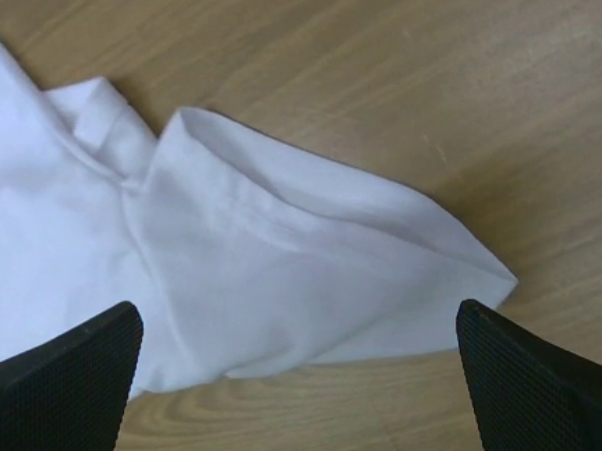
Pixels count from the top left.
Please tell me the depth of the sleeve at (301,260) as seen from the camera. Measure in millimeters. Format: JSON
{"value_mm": 221}
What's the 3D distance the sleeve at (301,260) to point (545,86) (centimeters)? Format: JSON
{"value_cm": 11.2}
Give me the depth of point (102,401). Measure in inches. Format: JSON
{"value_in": 4.8}
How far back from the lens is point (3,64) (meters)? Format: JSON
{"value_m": 0.274}
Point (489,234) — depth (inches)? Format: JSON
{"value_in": 8.3}
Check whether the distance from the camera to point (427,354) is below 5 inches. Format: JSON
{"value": false}
